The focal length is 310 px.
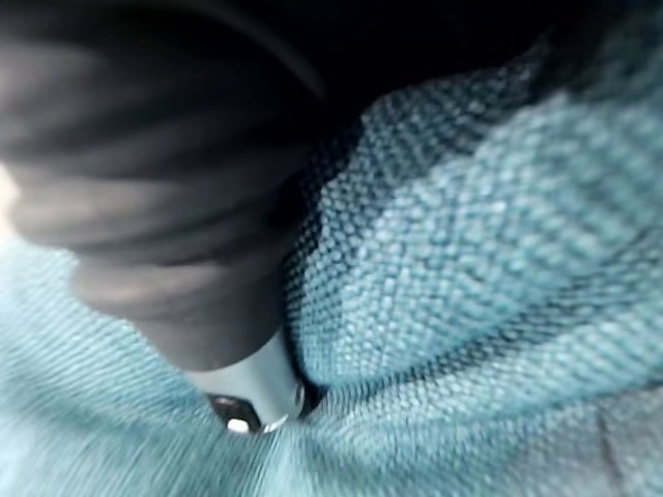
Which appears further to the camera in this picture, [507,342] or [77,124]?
[507,342]

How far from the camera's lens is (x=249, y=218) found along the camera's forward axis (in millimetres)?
58

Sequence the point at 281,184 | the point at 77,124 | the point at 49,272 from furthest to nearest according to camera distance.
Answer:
the point at 49,272 > the point at 281,184 > the point at 77,124

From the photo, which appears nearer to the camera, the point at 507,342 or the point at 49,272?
the point at 507,342

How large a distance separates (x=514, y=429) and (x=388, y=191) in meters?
0.058

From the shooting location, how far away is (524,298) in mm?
66

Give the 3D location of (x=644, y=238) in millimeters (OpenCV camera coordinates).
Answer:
(69, -5, 67)

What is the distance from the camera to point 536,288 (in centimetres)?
7.9

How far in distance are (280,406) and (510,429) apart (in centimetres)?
5.5

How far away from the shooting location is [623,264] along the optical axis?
0.231 feet

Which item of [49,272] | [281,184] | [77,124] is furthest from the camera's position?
[49,272]

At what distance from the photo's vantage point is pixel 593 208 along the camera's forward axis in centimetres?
6.8

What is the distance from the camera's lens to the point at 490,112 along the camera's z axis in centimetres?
5.7

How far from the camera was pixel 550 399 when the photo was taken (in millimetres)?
64

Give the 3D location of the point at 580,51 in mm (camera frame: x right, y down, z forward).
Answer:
(51, -42, 62)

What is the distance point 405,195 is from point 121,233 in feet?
0.184

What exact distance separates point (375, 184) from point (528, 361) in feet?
0.157

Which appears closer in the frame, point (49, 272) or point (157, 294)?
point (157, 294)

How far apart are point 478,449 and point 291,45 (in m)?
0.088

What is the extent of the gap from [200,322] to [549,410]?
0.244 feet

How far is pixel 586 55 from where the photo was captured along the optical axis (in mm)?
61

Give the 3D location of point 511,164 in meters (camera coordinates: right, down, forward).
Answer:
(0.043, -0.022, 0.071)

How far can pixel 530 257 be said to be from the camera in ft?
0.247
